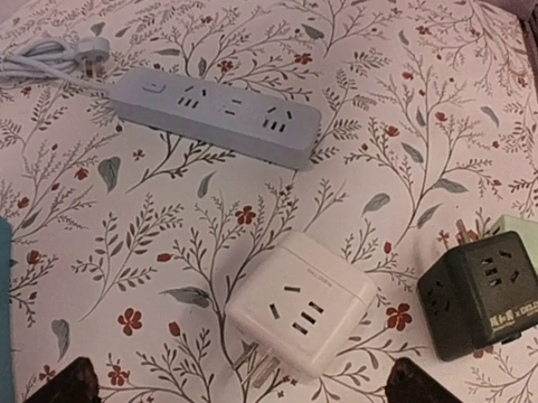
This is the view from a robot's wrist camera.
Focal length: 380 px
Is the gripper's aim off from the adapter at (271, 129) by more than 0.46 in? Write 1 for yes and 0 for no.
1

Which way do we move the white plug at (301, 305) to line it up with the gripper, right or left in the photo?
Left

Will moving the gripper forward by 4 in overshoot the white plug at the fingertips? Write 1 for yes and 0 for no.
1

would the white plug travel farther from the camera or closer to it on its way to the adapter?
Farther

